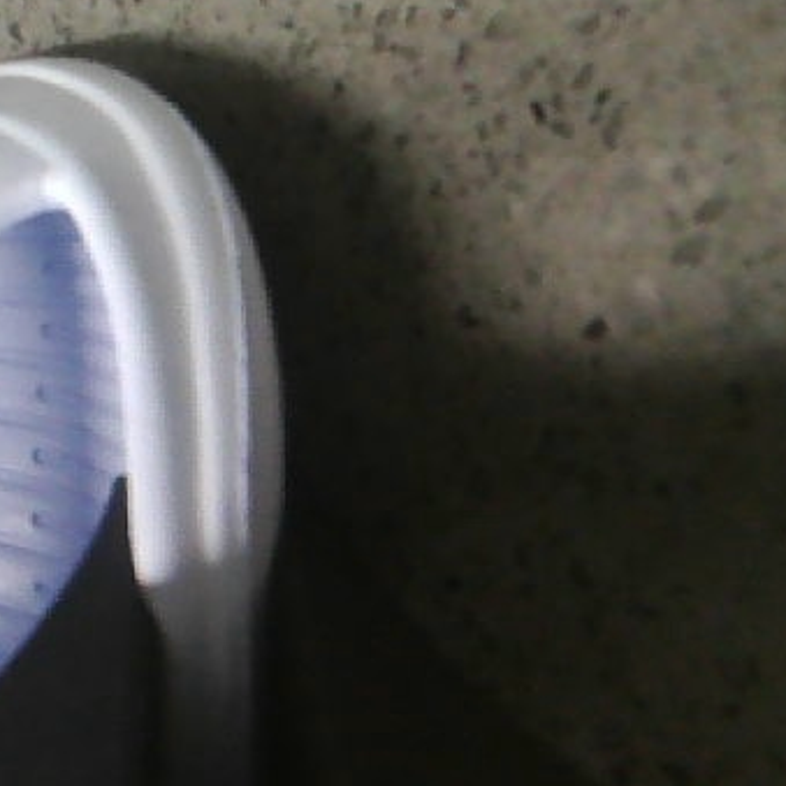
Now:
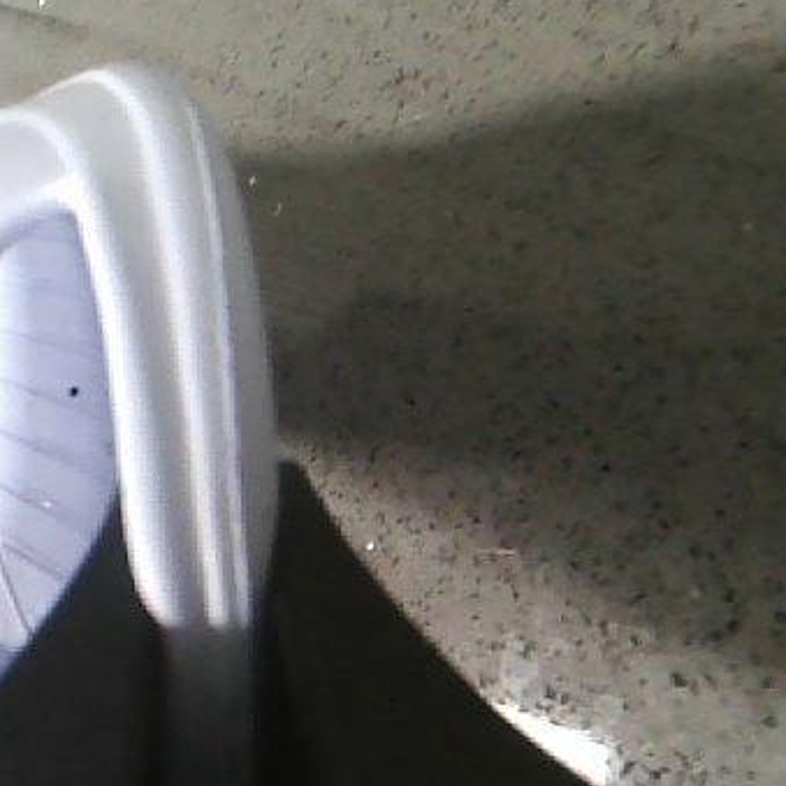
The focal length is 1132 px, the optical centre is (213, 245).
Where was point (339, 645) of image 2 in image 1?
on the gripper
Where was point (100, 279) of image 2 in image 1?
moved
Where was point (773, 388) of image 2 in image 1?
out of view
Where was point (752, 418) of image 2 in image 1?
out of view
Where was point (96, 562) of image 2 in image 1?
on the gripper
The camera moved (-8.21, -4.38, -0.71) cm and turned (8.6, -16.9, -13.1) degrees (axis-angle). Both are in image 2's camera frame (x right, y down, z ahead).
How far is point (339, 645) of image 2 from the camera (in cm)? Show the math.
Same point in image 1: it moves with the camera, so can't triangulate
Depth ≈ 8.0 cm
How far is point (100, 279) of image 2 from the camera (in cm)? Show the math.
Same point in image 1: it moved, so can't triangulate
Depth ≈ 9.5 cm
